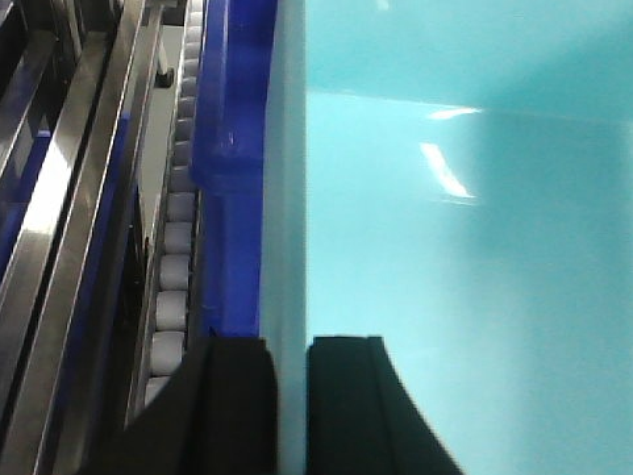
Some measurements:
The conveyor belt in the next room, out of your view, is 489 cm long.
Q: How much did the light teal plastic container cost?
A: I can't tell its price from the photo.
Q: Give the depth of the blue bin at (503,301) relative to the camera.
A: About 0.224 m from the camera.
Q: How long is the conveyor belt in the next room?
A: The conveyor belt in the next room is 489 cm long.
Q: How far is the surface at (598,224) from the roller track at (175,262)?
A: My estimate is 0.381 m.
Q: Range to the surface at (598,224)?
A: 0.237 m from the camera.
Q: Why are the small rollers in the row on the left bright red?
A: They're not red; they're whitish-grey.
Q: Estimate how far from the lens the roller track at (175,262) is.
A: 0.549 m, roughly.
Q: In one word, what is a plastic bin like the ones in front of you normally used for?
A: Storage
